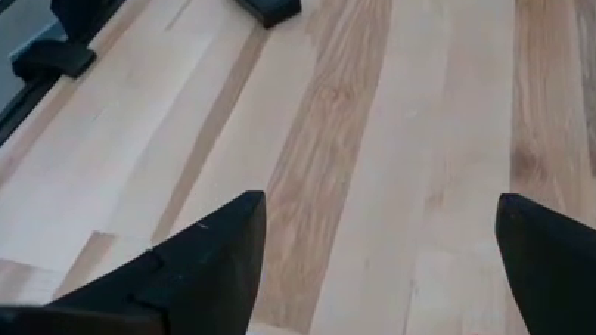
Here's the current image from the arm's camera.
Q: In terms of distance to the camera, which is greater: the point at column 139, row 278 or the point at column 552, row 197?
(a) the point at column 139, row 278
(b) the point at column 552, row 197
A: (b) the point at column 552, row 197
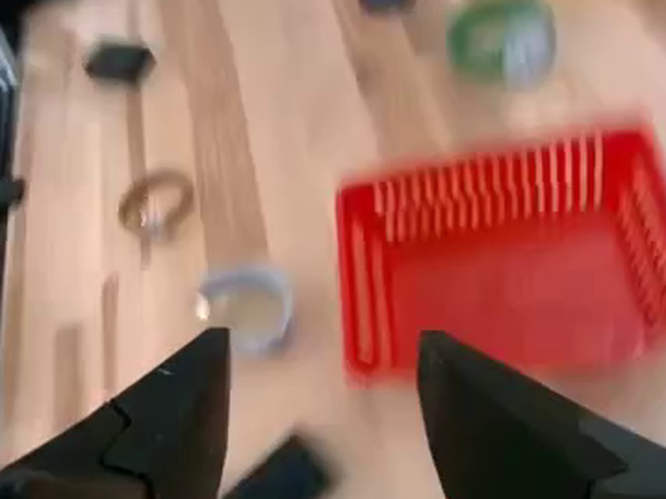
Q: In terms of distance to the camera, which is greater: the point at column 251, row 373 or the point at column 223, row 67?
(a) the point at column 251, row 373
(b) the point at column 223, row 67
A: (b) the point at column 223, row 67
